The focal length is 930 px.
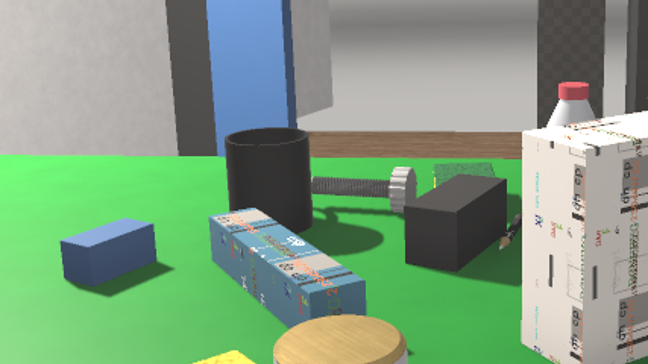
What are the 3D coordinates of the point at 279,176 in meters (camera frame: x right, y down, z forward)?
(-0.041, -0.005, 0.894)

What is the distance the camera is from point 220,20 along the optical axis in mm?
2661

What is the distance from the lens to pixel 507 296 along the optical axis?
73.5 centimetres

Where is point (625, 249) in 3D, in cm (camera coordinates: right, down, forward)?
(19.6, 4.4, 58.9)

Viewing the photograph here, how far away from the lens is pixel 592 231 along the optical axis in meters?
0.572

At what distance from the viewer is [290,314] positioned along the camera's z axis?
27.32 inches

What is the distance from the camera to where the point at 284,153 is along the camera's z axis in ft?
2.920

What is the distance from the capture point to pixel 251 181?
2.938ft

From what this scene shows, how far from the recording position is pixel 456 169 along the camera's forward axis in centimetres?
99.2

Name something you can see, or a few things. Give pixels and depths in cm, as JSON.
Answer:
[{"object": "box", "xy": [283, 269], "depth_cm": 70.2}]

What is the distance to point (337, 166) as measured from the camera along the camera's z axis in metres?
1.164
